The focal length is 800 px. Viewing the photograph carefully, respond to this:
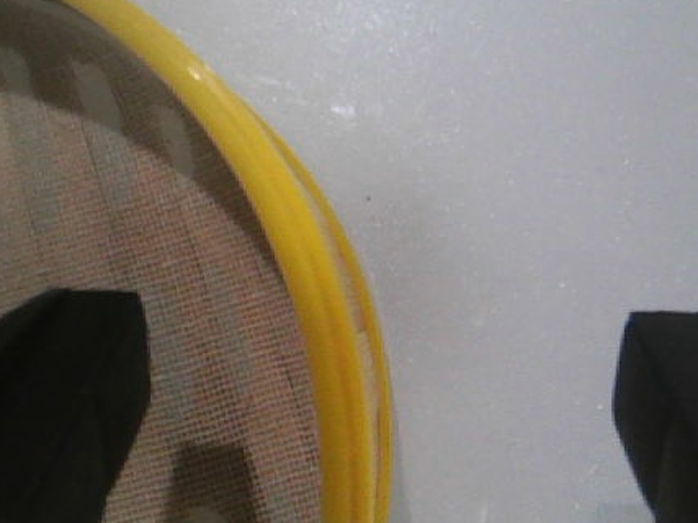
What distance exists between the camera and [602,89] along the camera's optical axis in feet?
0.673

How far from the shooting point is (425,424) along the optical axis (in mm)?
203

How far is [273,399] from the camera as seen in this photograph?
172 millimetres

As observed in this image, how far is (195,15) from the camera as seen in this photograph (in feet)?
0.713

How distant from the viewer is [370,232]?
0.208m

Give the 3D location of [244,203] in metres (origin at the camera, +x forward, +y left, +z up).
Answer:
(0.178, 0.023, 0.013)

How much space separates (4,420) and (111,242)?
0.106 meters

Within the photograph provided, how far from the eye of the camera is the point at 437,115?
20.9 centimetres

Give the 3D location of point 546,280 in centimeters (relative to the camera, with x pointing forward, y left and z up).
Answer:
(20.3, -5.0, -0.5)

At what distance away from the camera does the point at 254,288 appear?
0.584ft

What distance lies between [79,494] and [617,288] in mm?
148

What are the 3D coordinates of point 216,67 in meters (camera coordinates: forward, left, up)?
(0.216, 0.036, 0.053)

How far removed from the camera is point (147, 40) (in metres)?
0.147

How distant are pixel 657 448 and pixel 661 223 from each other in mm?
118

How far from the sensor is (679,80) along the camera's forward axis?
0.667 ft

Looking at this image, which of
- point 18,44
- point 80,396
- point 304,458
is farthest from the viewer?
point 18,44

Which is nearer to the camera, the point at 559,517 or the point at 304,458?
the point at 304,458

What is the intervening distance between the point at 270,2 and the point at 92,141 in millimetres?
62

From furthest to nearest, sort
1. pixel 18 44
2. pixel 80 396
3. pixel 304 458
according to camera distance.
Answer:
pixel 18 44
pixel 304 458
pixel 80 396

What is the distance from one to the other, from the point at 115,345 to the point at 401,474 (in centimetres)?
11.8

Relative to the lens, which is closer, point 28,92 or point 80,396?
point 80,396

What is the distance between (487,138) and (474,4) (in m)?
0.037

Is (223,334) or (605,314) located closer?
(223,334)
